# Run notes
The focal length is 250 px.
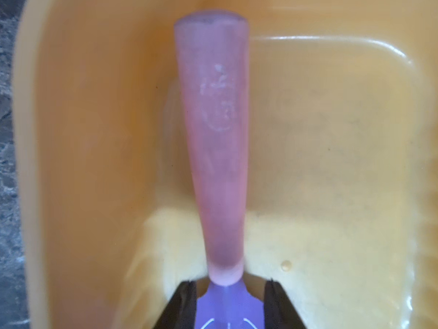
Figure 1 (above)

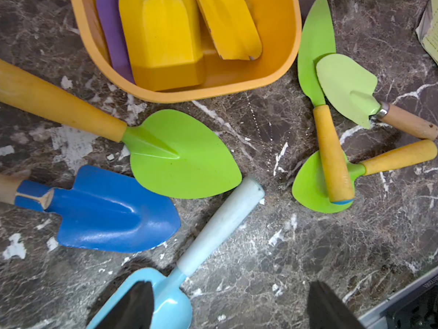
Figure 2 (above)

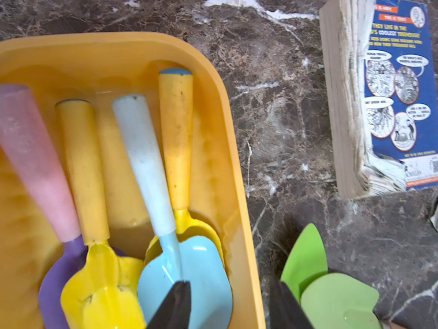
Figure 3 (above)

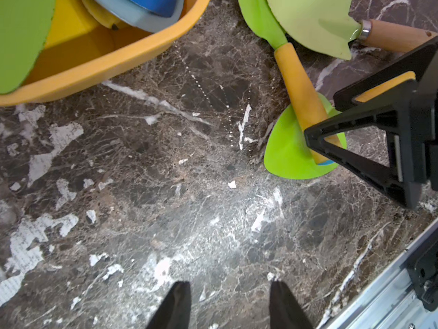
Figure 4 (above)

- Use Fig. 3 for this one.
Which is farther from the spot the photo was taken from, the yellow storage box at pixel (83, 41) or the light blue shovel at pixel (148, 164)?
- The light blue shovel.
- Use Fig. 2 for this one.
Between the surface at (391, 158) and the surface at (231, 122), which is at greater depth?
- The surface at (391, 158).
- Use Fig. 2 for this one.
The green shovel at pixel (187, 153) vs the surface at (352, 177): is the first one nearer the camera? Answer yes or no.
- Yes.
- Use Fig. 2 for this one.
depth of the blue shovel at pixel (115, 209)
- 21.4 centimeters.
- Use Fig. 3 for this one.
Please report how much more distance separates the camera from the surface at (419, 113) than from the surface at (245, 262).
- 8.4 centimeters.
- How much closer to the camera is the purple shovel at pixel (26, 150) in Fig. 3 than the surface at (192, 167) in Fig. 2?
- 8.2 centimeters.
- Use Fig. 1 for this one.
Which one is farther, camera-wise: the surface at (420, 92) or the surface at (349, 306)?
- The surface at (349, 306).
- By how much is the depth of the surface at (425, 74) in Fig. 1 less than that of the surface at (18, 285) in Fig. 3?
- 7.8 centimeters.
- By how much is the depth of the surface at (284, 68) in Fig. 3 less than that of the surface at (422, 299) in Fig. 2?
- 8.5 centimeters.
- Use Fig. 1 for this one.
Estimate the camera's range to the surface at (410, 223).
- 12.0 centimeters.
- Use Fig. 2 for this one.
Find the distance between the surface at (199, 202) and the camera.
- 24.5 centimeters.
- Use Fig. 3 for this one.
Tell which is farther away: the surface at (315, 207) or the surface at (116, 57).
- The surface at (315, 207).
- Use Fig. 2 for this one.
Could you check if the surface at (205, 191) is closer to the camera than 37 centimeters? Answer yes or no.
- Yes.
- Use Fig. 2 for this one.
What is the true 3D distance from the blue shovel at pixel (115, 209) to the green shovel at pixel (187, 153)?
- 7.6 centimeters.
